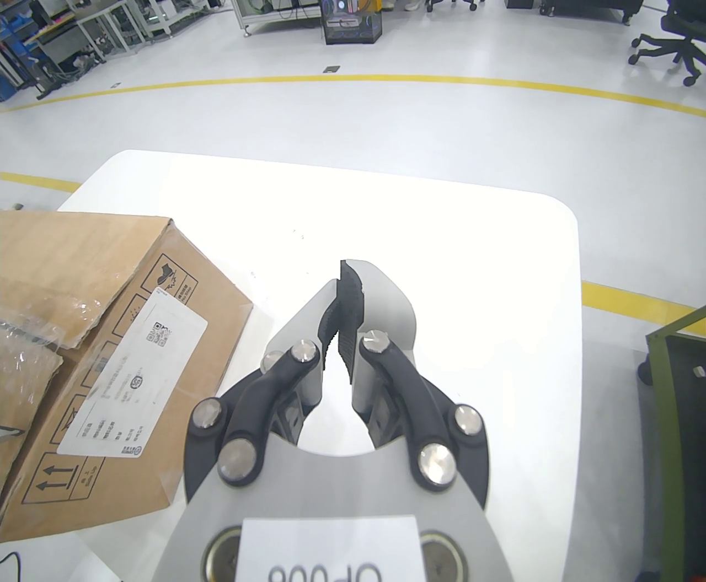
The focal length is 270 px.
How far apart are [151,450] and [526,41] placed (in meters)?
3.063

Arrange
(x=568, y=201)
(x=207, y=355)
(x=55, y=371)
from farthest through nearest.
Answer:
(x=568, y=201) → (x=207, y=355) → (x=55, y=371)

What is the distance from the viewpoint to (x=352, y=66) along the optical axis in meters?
2.015

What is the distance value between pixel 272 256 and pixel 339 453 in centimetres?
26.8

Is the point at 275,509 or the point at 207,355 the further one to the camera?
the point at 207,355

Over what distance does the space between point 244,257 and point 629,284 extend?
3.962ft

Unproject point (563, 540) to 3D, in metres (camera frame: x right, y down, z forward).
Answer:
(0.180, 0.212, 0.186)

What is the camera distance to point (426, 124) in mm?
1481

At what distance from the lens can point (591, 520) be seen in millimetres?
562

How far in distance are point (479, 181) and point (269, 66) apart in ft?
7.200

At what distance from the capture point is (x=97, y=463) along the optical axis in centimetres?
17.1

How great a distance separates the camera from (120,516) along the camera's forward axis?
0.187 meters

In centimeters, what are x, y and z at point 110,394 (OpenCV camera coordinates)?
(-16.8, 8.3, 18.3)

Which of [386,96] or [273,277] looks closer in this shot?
[273,277]

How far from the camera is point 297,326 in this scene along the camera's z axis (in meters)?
0.099

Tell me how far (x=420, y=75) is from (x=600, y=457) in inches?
88.44

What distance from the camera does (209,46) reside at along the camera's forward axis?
2891mm

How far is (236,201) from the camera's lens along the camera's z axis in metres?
0.469

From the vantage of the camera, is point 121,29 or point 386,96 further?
point 121,29

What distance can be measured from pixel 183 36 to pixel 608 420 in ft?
17.855

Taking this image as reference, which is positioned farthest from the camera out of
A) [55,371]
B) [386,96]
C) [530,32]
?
[530,32]

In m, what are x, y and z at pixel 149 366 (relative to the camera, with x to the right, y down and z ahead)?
(-0.159, 0.070, 0.211)

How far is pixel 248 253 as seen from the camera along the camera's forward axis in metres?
0.405
